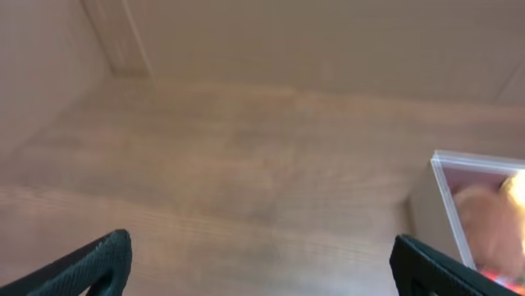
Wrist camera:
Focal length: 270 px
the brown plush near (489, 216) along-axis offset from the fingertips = 15.8 centimetres.
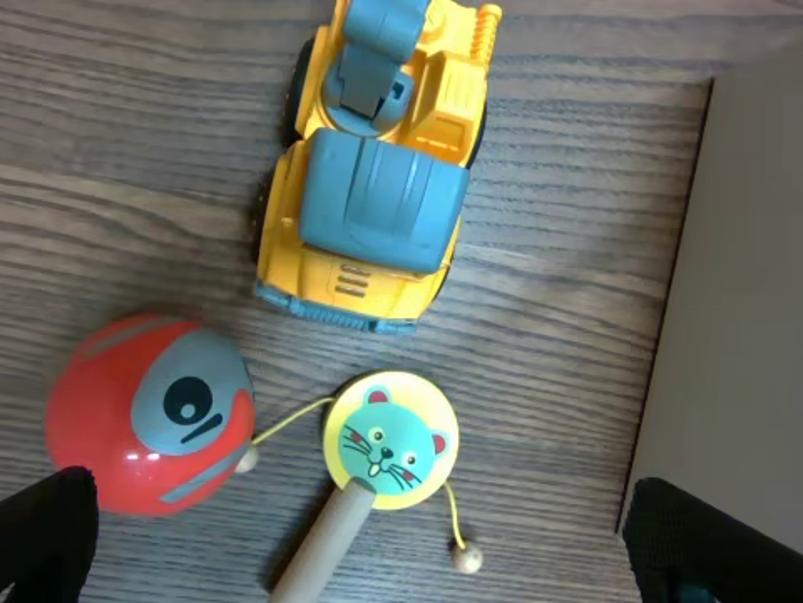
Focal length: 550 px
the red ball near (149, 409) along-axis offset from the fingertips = 4.2 centimetres.
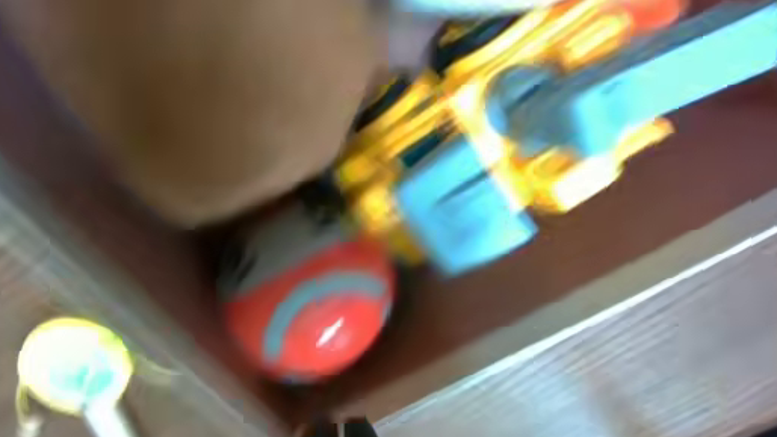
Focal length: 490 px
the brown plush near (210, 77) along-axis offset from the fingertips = 4.3 centimetres.
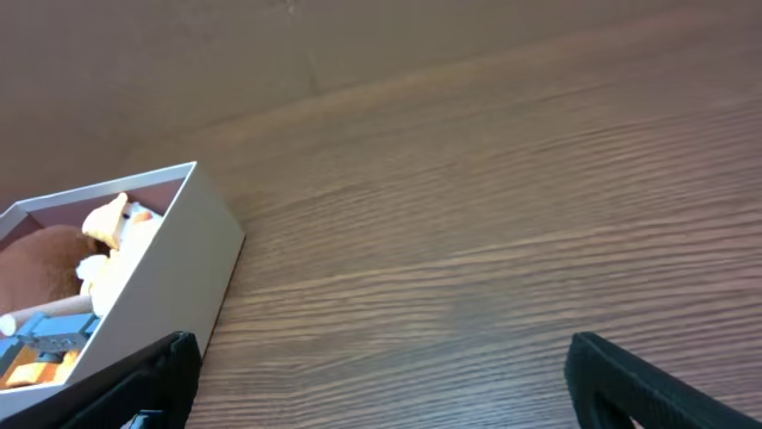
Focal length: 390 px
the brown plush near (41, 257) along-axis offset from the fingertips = 18.5 centimetres.
